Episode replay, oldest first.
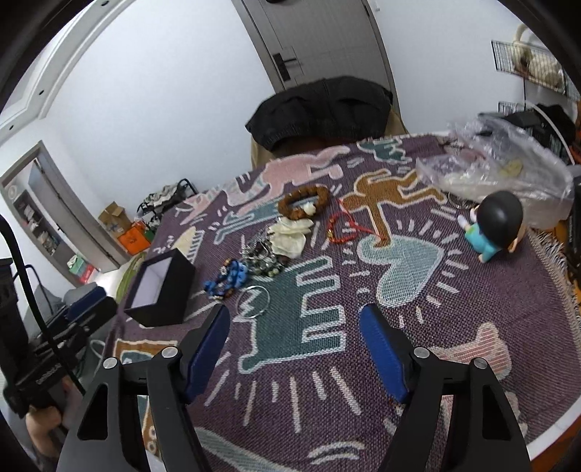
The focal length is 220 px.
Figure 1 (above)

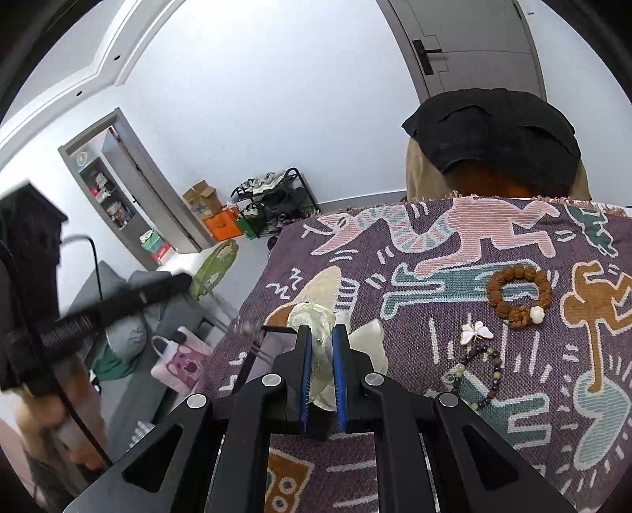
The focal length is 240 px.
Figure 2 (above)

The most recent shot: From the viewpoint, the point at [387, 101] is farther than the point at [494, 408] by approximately 1037mm.
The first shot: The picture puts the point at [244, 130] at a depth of 1561mm.
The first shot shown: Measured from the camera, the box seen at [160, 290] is 284mm away.
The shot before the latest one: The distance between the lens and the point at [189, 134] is 1529mm.
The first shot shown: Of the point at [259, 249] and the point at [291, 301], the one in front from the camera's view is the point at [291, 301].
